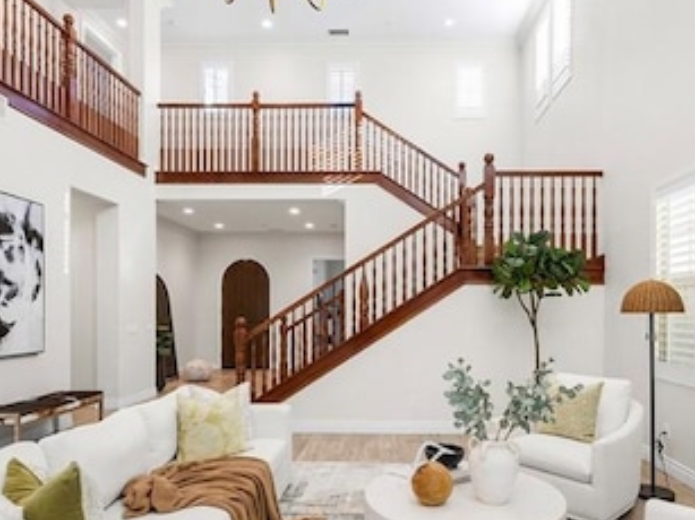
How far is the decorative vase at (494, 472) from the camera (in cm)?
277.5
